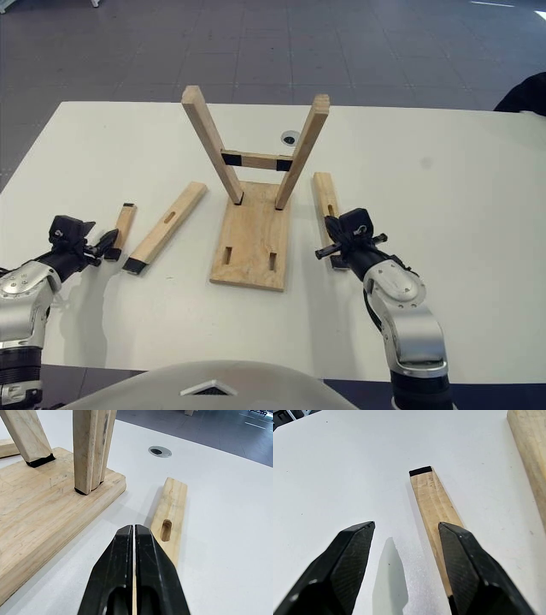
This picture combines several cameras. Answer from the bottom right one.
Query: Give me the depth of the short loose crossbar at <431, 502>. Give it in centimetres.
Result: 11.8 centimetres.
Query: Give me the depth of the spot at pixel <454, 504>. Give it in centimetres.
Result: 12.5 centimetres.
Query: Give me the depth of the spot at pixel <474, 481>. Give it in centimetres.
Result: 13.1 centimetres.
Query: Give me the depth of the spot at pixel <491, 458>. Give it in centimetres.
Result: 13.9 centimetres.
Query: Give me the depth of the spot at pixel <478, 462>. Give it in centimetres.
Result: 13.9 centimetres.
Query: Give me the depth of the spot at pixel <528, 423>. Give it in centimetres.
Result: 13.5 centimetres.
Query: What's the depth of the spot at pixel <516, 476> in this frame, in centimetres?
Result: 12.8 centimetres.
